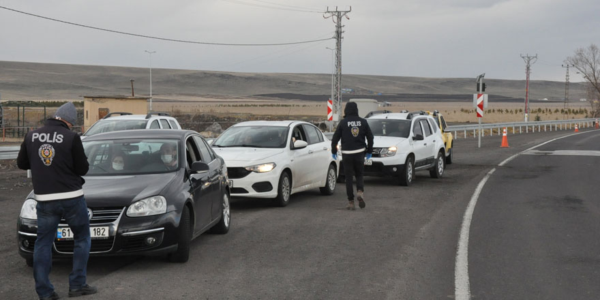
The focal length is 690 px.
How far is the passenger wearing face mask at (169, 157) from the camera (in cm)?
850.0
